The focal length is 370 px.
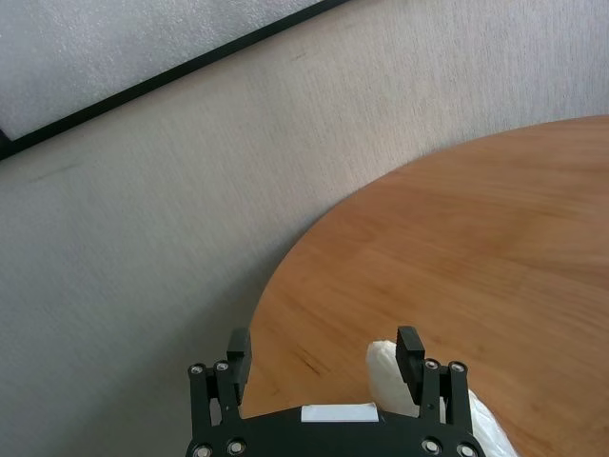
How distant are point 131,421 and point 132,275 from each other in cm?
25.2

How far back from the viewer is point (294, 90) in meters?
0.48

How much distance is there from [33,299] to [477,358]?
0.50m

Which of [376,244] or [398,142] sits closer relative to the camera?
[376,244]

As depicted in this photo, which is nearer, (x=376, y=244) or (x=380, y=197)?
(x=376, y=244)

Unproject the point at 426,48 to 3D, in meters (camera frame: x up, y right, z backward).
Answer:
(0.258, 0.178, -0.520)

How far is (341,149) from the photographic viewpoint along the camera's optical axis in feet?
1.75

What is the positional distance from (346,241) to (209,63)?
0.847 feet

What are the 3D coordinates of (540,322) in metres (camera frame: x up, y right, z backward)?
(-0.068, 0.182, -0.279)

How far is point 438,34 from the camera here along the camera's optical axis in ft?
1.70

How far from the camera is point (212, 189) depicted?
1.608ft

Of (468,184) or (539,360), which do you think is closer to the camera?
(539,360)

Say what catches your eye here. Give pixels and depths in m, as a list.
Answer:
- sandbag (383, 369): 0.235 m

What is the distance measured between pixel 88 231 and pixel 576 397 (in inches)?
19.59

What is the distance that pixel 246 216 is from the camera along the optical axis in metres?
0.52

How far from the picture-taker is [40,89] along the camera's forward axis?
366 mm

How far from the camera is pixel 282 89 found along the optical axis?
472 millimetres

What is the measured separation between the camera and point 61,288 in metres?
0.47
